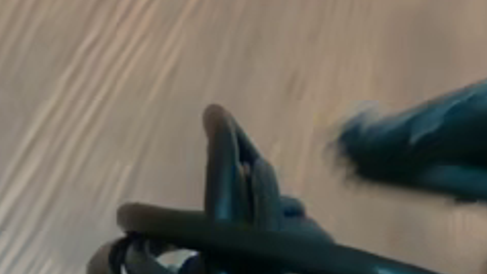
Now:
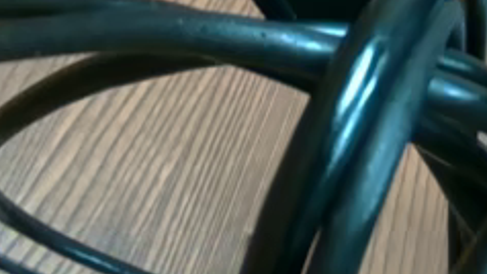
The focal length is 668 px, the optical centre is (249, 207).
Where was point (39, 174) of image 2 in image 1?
[10, 180]
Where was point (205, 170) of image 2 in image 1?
[163, 167]
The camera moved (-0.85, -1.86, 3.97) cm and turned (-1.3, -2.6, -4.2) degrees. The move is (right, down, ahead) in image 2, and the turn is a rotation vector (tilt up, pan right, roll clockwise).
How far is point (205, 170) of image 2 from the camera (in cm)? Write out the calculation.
In image 1: (163, 167)
Lens distortion: small
With the camera's turn undone = (163, 167) rotated by (1.3, 2.6, 4.2) degrees = (197, 147)
Shift in y = 147 - 170 = -23 px
Pixels from centre = 147 - 207 = -60 px
Depth = (focal length * move down - pixels from centre * move ahead) / shift = (668 * (-1.86) - (-60) * 3.97) / (-23) = (-1242.48 - (-238.2)) / (-23) = -1004.28 / (-23) = 43.7 cm
